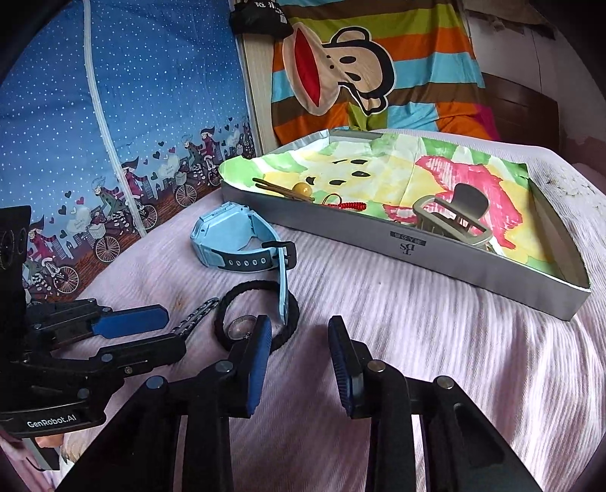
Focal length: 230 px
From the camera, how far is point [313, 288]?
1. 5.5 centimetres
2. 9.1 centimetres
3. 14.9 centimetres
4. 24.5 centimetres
3.
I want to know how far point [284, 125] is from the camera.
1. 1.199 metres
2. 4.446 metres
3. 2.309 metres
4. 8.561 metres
1.
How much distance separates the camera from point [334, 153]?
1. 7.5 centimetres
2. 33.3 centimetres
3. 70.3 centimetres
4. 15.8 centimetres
2.
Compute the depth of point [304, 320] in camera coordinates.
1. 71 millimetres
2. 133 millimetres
2.
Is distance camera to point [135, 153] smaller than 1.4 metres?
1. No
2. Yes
2.
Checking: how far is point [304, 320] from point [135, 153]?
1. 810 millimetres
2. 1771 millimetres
1.
